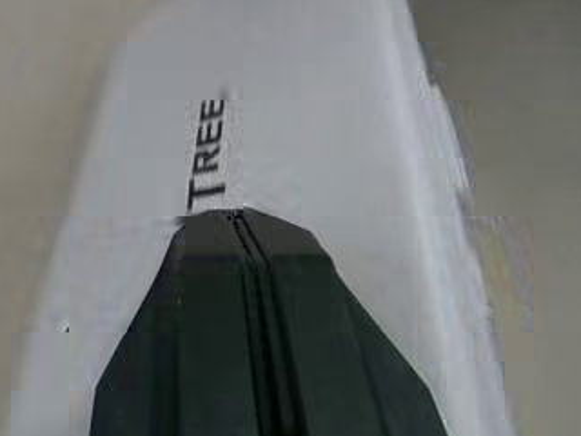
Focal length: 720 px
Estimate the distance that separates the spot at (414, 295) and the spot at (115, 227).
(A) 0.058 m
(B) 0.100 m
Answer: A
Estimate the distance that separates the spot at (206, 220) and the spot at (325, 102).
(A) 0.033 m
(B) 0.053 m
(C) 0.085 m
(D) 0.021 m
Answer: B
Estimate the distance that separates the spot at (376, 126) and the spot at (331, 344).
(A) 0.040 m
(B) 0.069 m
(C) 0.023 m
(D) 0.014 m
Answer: B
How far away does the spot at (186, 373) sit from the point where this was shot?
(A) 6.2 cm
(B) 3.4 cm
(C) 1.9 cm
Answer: A
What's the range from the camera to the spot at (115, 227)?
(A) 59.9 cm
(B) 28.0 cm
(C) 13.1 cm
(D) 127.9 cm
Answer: C
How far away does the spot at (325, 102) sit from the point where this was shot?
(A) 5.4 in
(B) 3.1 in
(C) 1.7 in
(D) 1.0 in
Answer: A
